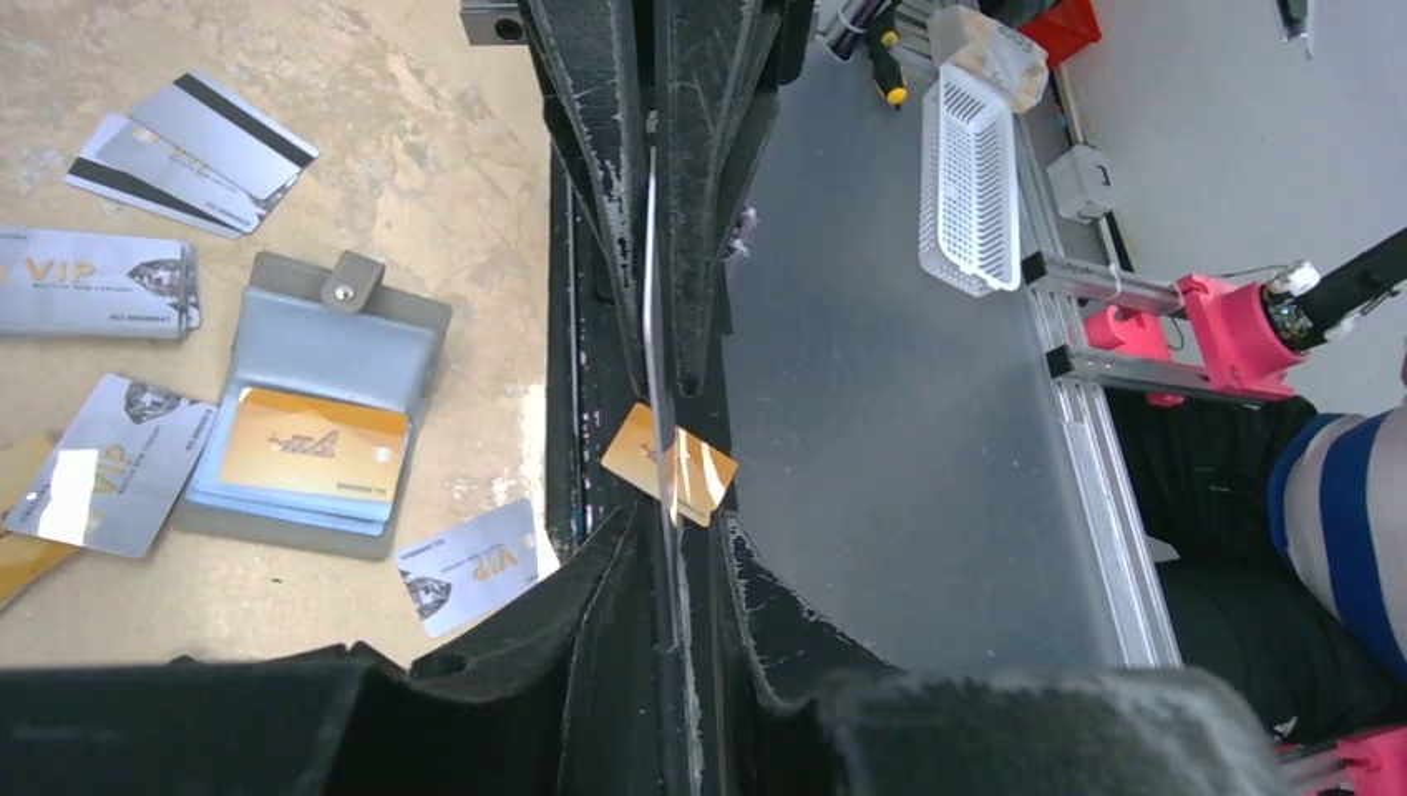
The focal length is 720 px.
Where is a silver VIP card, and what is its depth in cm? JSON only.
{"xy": [105, 488], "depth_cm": 34.4}
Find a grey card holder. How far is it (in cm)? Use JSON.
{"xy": [339, 335], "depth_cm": 39.0}
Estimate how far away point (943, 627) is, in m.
0.567
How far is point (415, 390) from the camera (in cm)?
42.1
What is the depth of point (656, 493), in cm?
48.6
